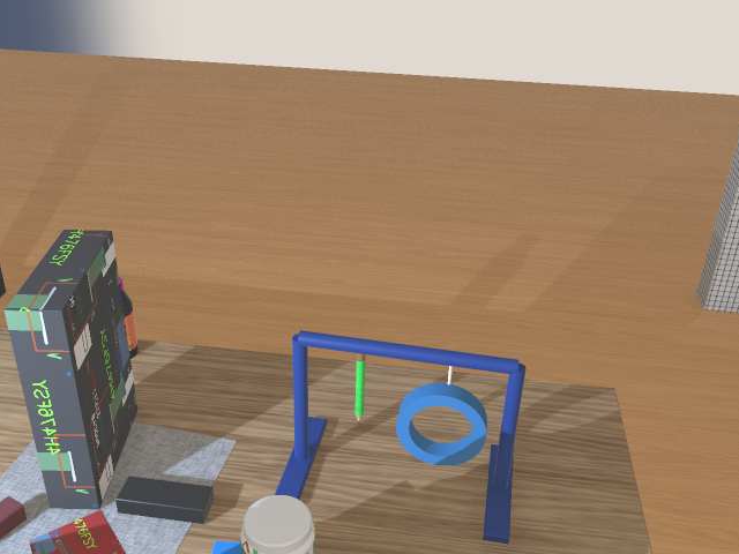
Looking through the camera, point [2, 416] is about 1.098 metres away.
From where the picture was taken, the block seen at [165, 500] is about 0.940 metres away.
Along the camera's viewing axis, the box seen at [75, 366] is 0.859 metres out.
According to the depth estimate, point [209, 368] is 1.208 metres from the camera.
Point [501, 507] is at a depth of 0.966 metres.
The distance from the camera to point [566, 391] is 1.187 metres.
